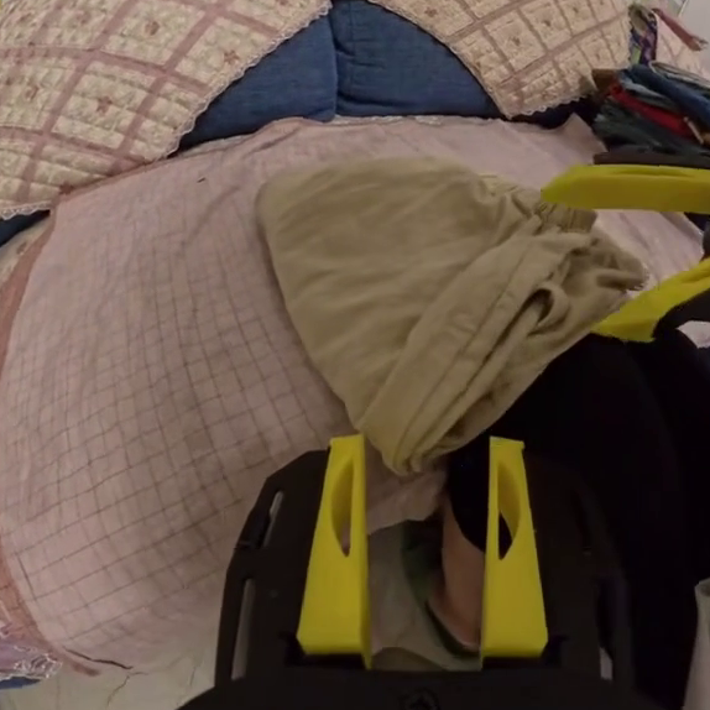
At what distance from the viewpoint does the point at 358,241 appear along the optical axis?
40.7cm

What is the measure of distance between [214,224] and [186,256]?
3.10 inches

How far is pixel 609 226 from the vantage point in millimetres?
651

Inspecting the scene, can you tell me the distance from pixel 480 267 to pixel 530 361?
0.099 meters

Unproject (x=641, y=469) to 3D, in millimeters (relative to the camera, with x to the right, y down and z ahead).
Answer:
(268, 95, 240)

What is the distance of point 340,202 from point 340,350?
20.3 centimetres

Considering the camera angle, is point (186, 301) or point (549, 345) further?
point (186, 301)

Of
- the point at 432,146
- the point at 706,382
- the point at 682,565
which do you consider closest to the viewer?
the point at 682,565

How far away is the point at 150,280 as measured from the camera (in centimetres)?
46.9

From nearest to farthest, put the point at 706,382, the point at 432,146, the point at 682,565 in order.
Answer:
the point at 682,565 → the point at 706,382 → the point at 432,146

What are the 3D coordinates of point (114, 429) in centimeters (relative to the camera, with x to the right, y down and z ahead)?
(-26.8, 6.4, 33.5)

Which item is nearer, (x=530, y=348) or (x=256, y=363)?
(x=530, y=348)

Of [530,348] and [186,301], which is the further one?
[186,301]

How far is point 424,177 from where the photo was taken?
41.3 cm

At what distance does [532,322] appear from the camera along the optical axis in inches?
11.32

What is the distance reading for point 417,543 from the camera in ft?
3.015

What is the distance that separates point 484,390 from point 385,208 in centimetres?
26.1

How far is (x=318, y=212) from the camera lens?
43.1cm

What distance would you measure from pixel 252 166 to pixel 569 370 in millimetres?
696

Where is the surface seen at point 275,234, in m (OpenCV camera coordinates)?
(-0.103, -0.154, 0.440)

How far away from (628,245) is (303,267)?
70.5 cm

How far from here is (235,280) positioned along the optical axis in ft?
1.484

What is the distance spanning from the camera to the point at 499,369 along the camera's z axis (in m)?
0.276
